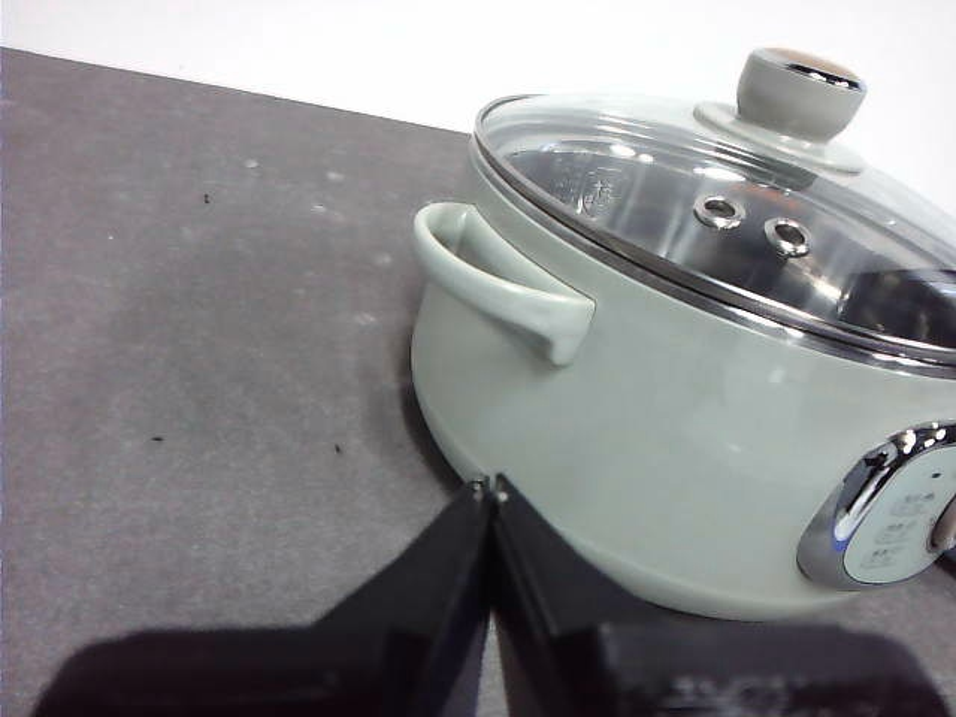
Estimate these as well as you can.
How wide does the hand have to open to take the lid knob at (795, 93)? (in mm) The lid knob at (795, 93) has a width of 31 mm.
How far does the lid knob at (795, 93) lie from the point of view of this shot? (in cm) The lid knob at (795, 93) appears at a camera distance of 24.7 cm.
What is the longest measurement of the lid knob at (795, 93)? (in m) The real-world length of the lid knob at (795, 93) comes to approximately 0.044 m.
